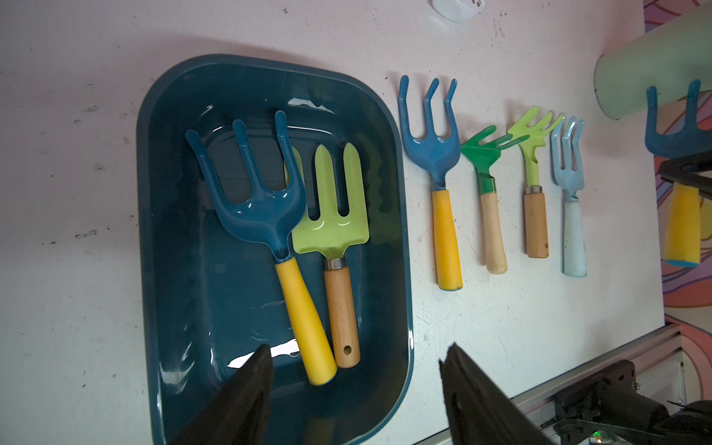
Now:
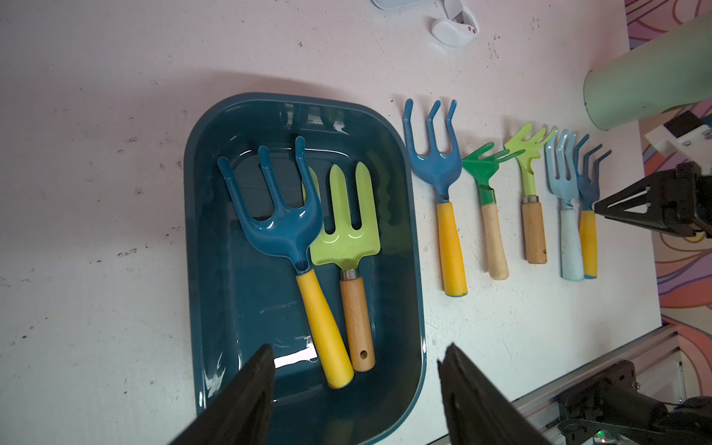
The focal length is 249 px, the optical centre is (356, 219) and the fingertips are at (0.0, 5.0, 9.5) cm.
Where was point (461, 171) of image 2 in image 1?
[459, 156]
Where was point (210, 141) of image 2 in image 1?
[177, 111]
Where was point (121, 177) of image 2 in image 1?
[78, 151]
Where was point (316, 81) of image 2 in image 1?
[302, 53]
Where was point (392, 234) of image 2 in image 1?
[383, 222]
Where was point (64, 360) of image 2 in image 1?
[15, 350]
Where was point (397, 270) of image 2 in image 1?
[386, 260]
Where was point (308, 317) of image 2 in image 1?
[288, 309]
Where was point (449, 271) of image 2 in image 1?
[443, 264]
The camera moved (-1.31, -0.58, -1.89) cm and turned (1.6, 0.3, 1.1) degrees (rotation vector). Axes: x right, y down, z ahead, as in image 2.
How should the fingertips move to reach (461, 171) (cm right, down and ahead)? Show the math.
Same point in image 1: (459, 156)
Lens distortion: small
With the camera's turn undone = (459, 156) rotated by (-1.6, -0.3, -1.1) degrees = (456, 162)
Disparity in y = 162 - 171 = -9 px, too small to triangulate
Depth by eye ~ 30.5 cm
Right of the camera ~ 12.9 cm
Down from the camera ~ -5.5 cm
From the fingertips = (right, down, depth) - fingertips = (12.9, -5.5, 30.5) - (0.0, 5.0, 9.5) = (12.9, -10.5, 21.0) cm
Would closing now pinch that exact spot? no
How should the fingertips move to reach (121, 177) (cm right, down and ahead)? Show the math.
Same point in image 1: (78, 151)
Lens distortion: small
With the camera's turn undone = (78, 151) rotated by (-1.6, -0.3, -1.1) degrees = (76, 163)
Disparity in x = 76 - 121 = -45 px
Pixels from centre = 76 - 356 = -280 px
Depth = (focal length * move right - pixels from centre * move ahead) / disparity = (249 * (-1.31) - (-280) * (-1.89)) / (-45) = (-326.19 - 529.2) / (-45) = -855.39 / (-45) = 19.0 cm
Right of the camera ~ -18.0 cm
Down from the camera ~ -3.0 cm
From the fingertips = (right, down, depth) - fingertips = (-18.0, -3.0, 19.0) - (0.0, 5.0, 9.5) = (-18.0, -8.0, 9.5) cm
Would closing now pinch that exact spot? no
